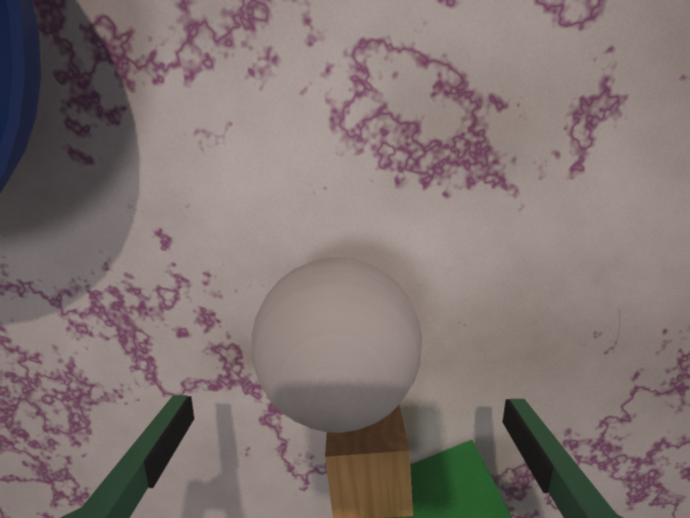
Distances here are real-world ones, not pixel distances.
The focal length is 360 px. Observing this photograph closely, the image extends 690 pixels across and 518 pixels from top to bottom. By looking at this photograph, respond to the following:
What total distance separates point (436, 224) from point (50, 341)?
172mm

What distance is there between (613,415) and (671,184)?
0.340ft

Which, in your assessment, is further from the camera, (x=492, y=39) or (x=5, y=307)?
(x=5, y=307)

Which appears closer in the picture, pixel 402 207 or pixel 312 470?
pixel 402 207

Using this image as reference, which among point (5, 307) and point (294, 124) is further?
point (5, 307)

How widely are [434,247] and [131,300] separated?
127 mm

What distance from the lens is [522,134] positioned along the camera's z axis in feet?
0.427

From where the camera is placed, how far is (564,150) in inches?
5.17

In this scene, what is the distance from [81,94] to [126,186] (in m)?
0.034

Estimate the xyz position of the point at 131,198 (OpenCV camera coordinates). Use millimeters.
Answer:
(-82, -23, 137)

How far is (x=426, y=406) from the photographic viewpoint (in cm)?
16.2

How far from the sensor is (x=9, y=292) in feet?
0.486

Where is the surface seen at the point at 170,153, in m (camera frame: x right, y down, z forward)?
(-0.065, -0.039, 0.133)

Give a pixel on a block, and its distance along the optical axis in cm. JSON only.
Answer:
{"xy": [370, 470], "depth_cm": 13.3}

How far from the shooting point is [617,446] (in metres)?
0.167

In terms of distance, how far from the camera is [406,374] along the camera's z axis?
10.3cm

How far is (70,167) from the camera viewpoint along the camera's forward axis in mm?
134

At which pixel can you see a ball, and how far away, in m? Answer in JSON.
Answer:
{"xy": [336, 344], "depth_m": 0.094}

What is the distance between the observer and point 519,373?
15.7cm
